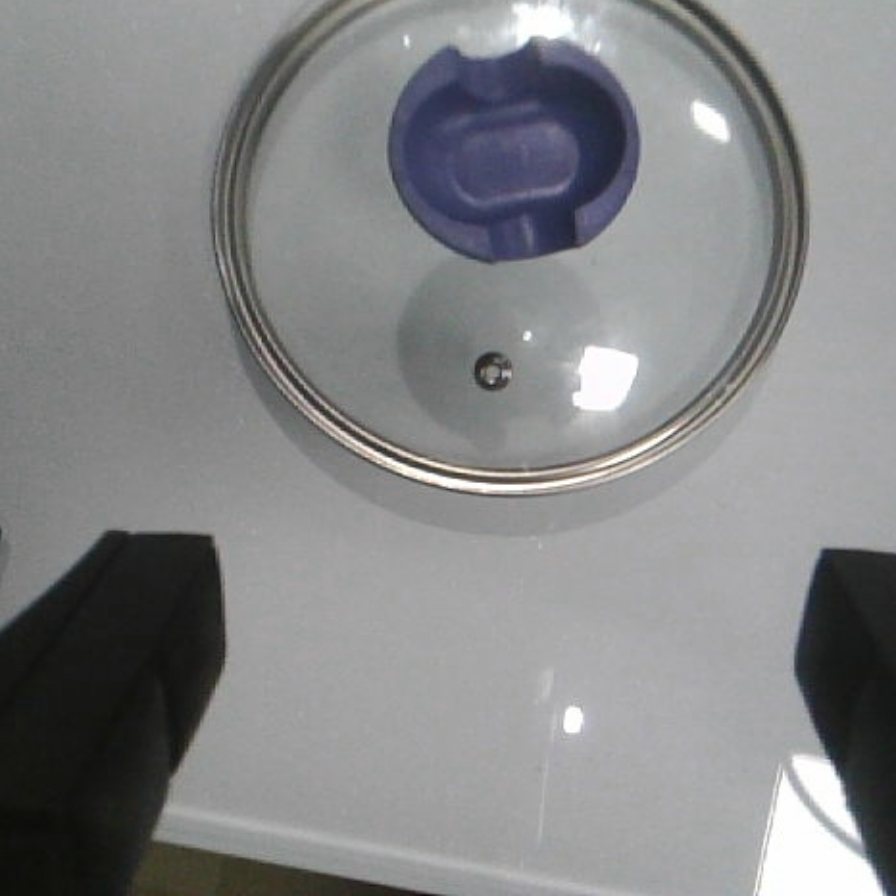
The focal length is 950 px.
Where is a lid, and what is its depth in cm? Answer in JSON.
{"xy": [510, 218], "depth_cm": 22.6}
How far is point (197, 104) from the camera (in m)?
0.287
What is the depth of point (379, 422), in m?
0.274
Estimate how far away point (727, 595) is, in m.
0.268
